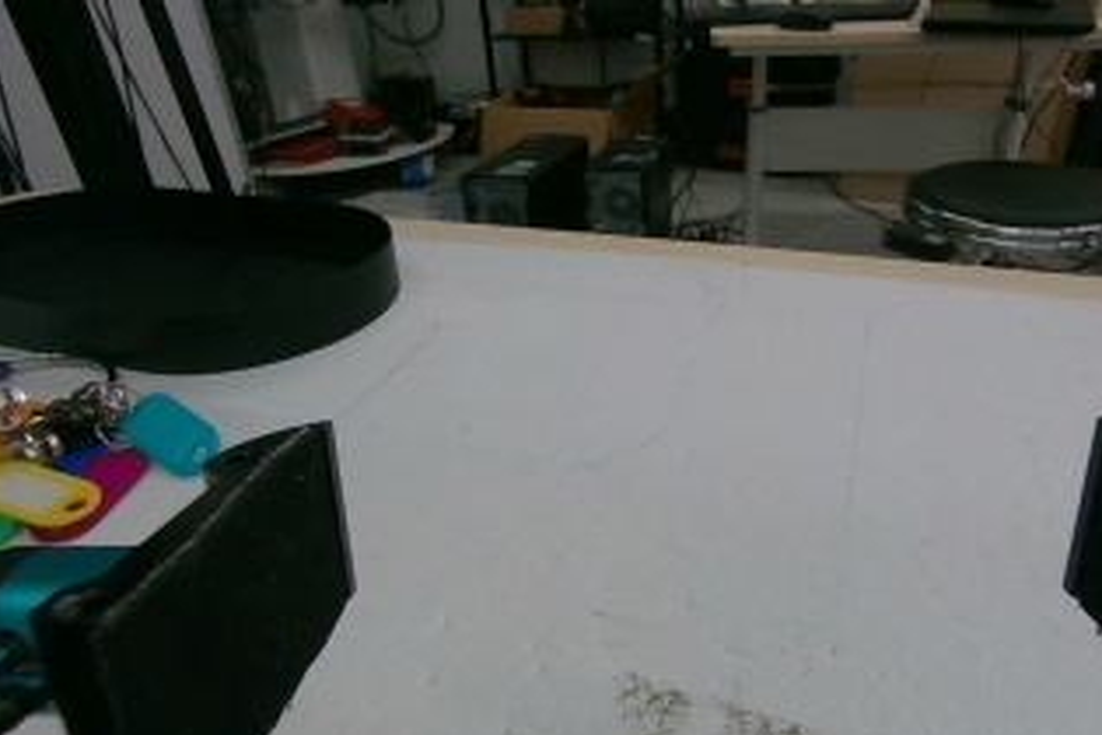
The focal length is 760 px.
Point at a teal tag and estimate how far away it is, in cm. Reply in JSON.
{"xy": [166, 428], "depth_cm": 28.5}
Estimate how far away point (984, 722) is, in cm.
18.4
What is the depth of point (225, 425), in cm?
30.8
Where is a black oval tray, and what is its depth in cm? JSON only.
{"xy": [166, 281], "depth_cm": 43.7}
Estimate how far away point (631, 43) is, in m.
3.04
